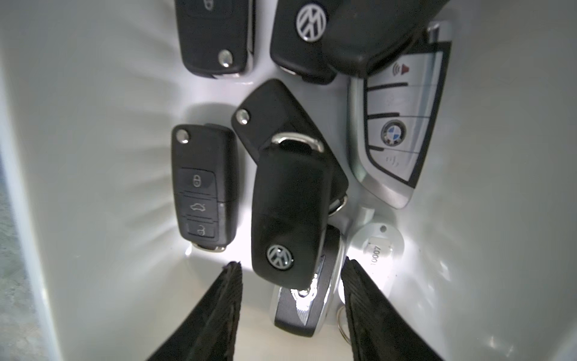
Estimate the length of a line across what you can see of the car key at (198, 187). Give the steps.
Real size: about 3.7 cm
Edge pixels: (173, 188), (238, 186)
Apparent size = sqrt((238 - 173)^2 + (188 - 186)^2) = 65 px
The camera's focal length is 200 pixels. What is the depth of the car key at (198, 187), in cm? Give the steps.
Depth = focal length * real size / apparent size = 200 * 3.7 / 65 = 11.4 cm
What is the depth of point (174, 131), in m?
0.110
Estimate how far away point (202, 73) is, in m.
0.103
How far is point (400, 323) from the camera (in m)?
0.061
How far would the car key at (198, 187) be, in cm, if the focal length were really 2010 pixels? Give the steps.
Depth = focal length * real size / apparent size = 2010 * 3.7 / 65 = 114.4 cm
